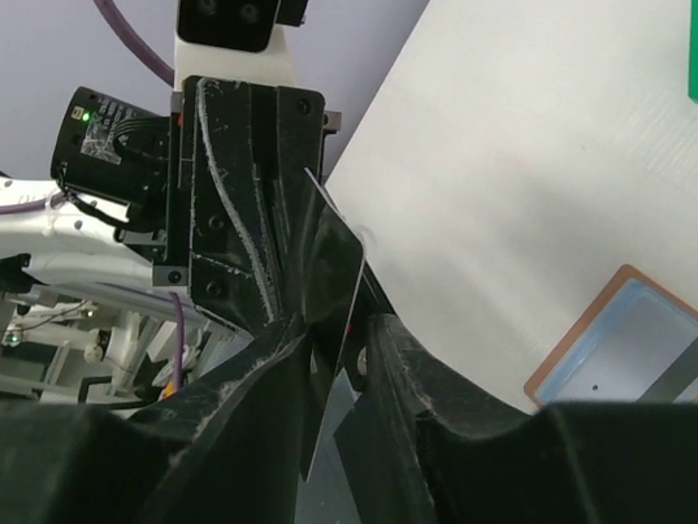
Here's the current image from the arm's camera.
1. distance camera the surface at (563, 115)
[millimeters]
roughly 386 mm
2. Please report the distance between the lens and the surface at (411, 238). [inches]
roughly 19.9 in
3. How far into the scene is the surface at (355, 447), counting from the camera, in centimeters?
roughly 47.5 cm
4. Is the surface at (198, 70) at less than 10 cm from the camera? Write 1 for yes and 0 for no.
0
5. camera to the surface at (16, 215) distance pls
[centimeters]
roughly 40.5 cm
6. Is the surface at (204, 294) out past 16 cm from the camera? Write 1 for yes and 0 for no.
1
